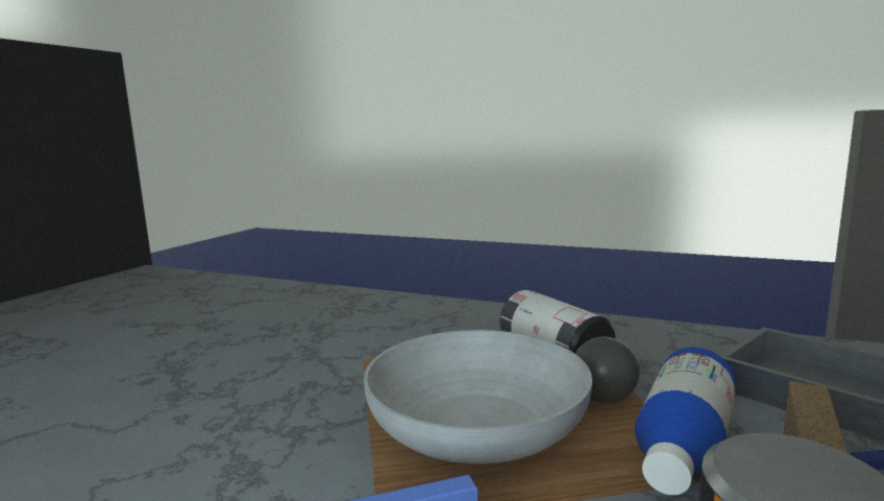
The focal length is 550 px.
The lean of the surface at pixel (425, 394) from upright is 59°.
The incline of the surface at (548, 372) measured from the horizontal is 57°.
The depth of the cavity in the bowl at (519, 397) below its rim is 5.0 centimetres.
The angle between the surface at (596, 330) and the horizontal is 90°.
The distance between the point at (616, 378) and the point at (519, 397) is 9.1 centimetres.
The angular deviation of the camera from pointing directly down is 78°.
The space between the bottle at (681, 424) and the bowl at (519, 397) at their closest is 3.7 centimetres.
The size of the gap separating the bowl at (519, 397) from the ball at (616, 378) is 0.7 centimetres.
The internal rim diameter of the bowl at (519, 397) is 18.4 centimetres.
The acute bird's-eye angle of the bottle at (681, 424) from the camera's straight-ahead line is 32°.
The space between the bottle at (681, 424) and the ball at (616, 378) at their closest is 1.6 centimetres.
